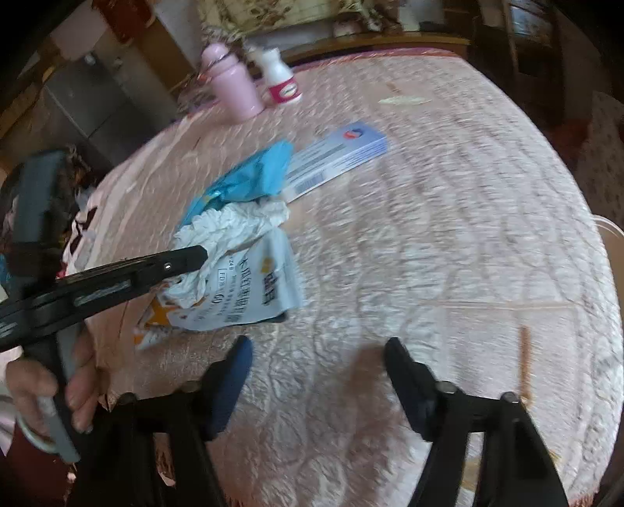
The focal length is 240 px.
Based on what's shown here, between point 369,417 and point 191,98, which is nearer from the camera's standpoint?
point 369,417

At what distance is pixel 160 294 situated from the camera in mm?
132

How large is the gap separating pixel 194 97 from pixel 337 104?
1.400 meters

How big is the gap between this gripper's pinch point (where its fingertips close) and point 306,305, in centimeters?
2.9

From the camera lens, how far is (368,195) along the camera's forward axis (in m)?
0.178

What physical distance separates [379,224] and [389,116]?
168 millimetres

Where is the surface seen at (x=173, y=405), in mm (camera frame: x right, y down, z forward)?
(-48, 45, 62)

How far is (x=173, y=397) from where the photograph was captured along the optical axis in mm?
66

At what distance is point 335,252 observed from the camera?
163mm

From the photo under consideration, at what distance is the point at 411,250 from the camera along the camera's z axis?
0.145 metres

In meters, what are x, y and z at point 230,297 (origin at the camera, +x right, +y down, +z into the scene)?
(-0.053, 0.014, 0.142)

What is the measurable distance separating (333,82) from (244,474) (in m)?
0.538

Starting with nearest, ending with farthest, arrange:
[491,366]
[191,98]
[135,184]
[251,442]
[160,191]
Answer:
[491,366] < [251,442] < [160,191] < [135,184] < [191,98]

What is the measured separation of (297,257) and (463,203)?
5.16 inches

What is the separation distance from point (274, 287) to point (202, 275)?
0.054 meters

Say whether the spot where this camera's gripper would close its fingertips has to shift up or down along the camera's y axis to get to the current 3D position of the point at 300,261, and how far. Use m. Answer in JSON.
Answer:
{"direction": "up", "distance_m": 0.046}

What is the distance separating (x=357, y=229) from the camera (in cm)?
16.6

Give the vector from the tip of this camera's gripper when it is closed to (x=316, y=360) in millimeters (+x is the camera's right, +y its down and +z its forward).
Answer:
(-1, 14, 4)

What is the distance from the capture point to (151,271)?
10.2 centimetres

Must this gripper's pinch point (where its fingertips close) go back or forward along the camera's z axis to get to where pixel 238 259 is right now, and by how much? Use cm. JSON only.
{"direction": "forward", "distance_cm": 3.3}

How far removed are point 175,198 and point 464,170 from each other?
1.191 feet

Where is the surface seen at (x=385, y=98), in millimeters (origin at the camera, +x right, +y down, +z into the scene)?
(94, -240, 253)

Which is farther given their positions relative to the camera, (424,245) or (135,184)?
(135,184)

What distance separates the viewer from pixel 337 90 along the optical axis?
12.11 inches

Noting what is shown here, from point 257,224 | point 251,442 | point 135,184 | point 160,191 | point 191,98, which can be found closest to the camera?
point 251,442

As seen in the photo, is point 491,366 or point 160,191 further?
point 160,191

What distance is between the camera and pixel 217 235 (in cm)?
16.8
